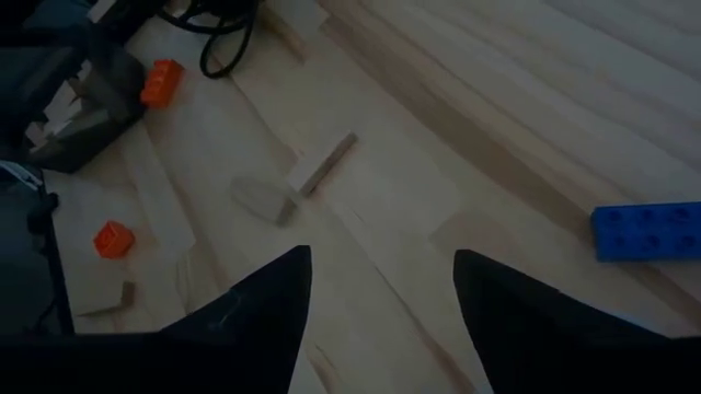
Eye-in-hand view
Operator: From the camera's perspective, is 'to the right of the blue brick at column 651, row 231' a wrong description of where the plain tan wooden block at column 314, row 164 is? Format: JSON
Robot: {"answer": "yes"}
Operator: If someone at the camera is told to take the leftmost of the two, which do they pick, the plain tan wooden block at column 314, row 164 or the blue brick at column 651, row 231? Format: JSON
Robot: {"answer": "the plain tan wooden block"}
